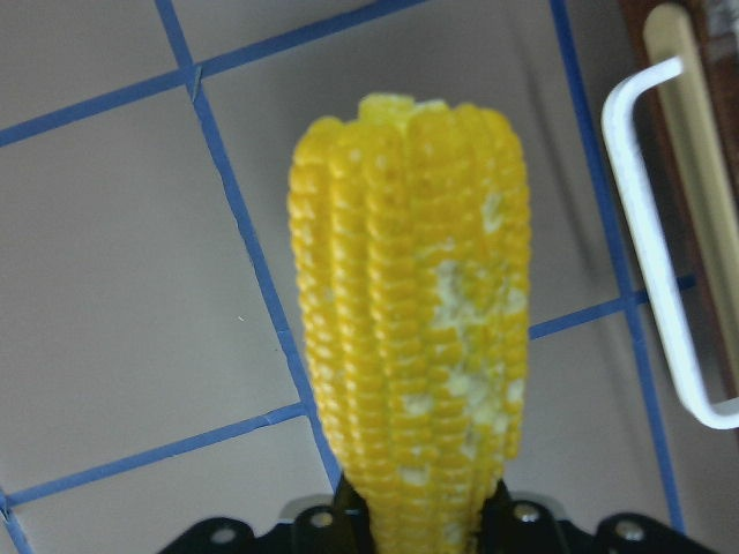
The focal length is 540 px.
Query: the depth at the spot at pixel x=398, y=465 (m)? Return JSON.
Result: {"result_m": 0.117}
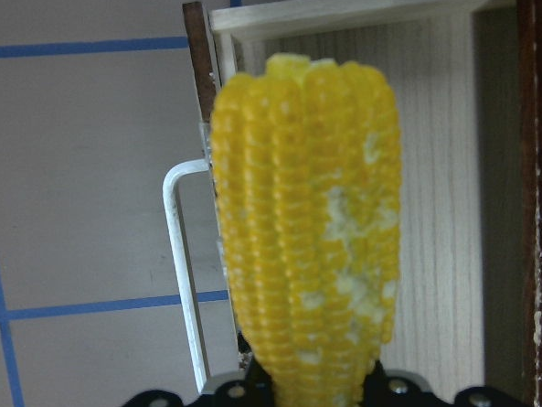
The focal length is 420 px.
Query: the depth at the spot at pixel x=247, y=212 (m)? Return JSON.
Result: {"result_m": 0.106}
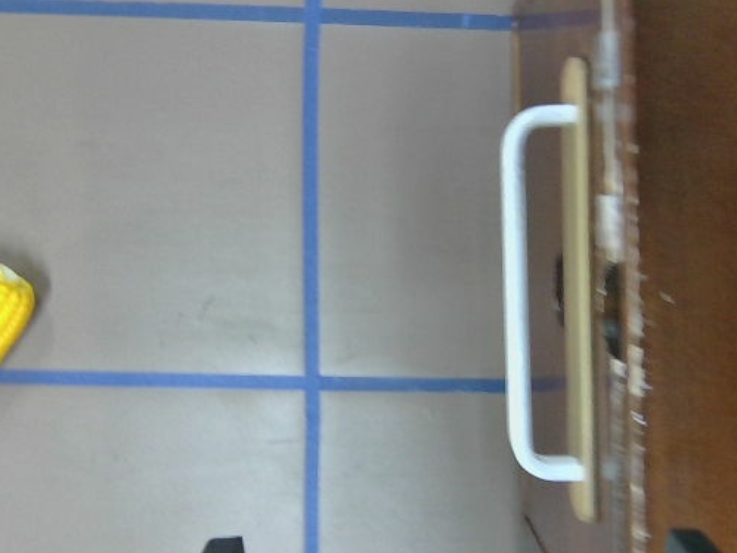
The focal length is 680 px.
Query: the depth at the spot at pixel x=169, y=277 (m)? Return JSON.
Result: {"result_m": 0.462}
